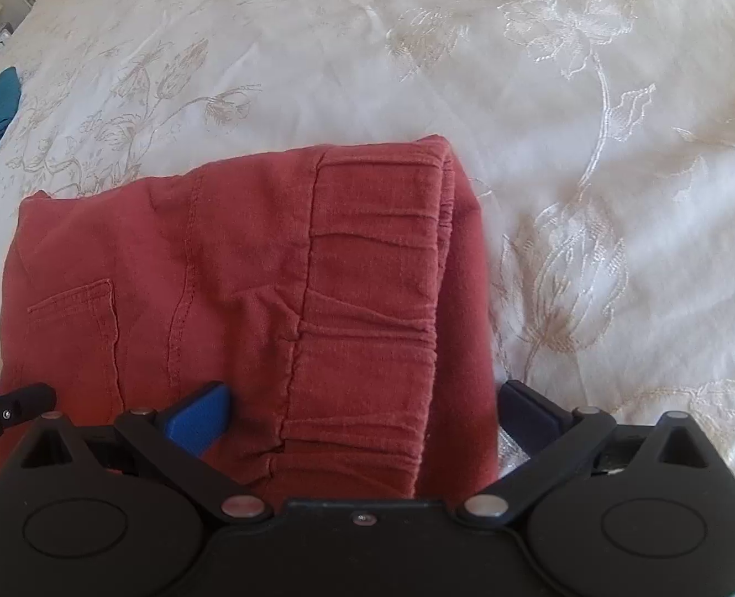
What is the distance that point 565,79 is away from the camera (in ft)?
0.567

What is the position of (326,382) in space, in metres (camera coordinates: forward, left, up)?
(0.125, 0.013, -0.026)

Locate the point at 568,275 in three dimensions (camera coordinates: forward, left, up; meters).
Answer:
(0.142, -0.076, 0.008)

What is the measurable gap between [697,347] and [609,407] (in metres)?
0.044

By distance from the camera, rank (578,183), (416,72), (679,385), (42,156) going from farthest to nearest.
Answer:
(42,156) → (416,72) → (578,183) → (679,385)

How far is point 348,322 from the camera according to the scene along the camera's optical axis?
129mm

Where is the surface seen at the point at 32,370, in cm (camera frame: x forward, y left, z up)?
(18.9, 20.6, -4.6)

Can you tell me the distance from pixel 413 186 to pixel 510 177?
6.1cm

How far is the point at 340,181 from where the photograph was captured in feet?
0.454

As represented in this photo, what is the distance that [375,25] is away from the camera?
21.9cm

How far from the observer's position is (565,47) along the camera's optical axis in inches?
6.95

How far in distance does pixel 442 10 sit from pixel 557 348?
211mm

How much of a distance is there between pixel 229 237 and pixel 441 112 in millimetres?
119

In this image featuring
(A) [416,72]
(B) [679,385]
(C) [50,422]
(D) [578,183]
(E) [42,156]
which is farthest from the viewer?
(E) [42,156]

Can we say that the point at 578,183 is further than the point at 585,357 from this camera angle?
Yes

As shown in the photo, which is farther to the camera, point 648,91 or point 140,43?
point 140,43

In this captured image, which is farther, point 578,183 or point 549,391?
point 578,183

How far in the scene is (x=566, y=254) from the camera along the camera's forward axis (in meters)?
0.145

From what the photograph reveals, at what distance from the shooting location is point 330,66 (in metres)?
0.217

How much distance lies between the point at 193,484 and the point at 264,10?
33.4 centimetres

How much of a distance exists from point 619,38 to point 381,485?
0.830ft

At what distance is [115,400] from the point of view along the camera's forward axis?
152 mm

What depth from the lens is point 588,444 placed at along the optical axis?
0.072 meters
